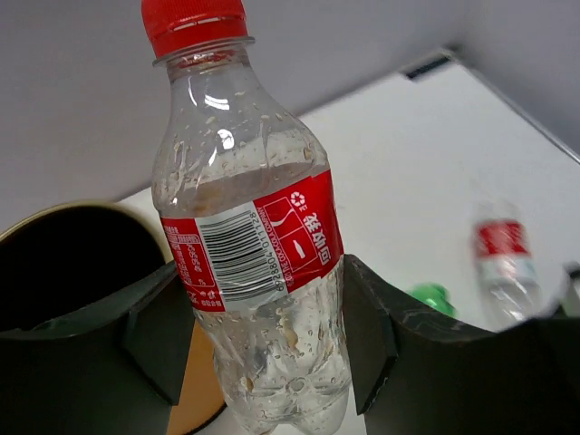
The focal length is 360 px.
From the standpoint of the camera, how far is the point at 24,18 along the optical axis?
0.39 meters

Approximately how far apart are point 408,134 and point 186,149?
636 millimetres

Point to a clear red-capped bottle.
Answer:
[249,236]

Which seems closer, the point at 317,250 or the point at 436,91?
the point at 317,250

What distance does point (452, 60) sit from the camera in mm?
742

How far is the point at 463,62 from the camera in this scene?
745mm

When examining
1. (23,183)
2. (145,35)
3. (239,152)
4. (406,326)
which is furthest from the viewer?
(23,183)

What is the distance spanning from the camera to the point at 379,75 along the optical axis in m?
0.71

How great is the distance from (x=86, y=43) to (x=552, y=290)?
2.345 feet

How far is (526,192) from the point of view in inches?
23.14

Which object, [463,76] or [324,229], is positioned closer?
[324,229]

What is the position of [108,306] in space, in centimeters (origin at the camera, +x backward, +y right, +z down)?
(-8.2, -4.1, 2.0)

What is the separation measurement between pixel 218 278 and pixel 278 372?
39 millimetres

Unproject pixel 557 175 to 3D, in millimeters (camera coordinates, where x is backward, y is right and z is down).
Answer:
(-597, 466, -77)

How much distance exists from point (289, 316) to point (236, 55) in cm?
8.0

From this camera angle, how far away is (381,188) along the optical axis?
620 mm

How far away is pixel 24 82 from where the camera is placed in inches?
17.15

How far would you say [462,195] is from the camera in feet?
1.96
